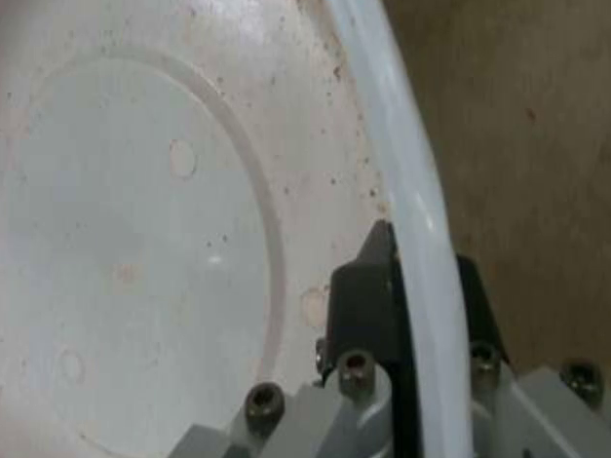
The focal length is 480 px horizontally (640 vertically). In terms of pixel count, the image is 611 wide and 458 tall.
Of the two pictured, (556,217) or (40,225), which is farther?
(556,217)

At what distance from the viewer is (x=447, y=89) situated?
0.69 meters

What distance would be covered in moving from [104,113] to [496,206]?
23.93 inches

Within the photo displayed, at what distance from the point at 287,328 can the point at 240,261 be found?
0.03 metres

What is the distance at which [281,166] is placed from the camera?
0.18 m

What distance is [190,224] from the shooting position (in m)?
0.19

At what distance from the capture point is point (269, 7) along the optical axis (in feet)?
0.54

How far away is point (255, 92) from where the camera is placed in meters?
0.17

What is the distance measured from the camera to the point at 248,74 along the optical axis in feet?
0.57

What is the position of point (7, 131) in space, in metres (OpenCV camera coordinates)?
(-0.119, -0.030, 0.204)

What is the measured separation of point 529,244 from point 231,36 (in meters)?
0.62

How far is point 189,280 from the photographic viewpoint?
7.54 inches

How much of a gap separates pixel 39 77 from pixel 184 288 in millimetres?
85

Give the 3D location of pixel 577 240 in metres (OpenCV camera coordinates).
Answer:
(0.390, 0.013, 0.644)

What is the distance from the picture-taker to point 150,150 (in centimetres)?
18.8

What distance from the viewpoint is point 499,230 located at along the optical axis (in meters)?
0.68

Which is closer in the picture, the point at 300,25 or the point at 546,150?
the point at 300,25

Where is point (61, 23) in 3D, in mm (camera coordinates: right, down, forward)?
(-93, -59, 192)

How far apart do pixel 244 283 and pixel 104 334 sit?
0.206 ft

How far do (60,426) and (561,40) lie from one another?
0.67 meters
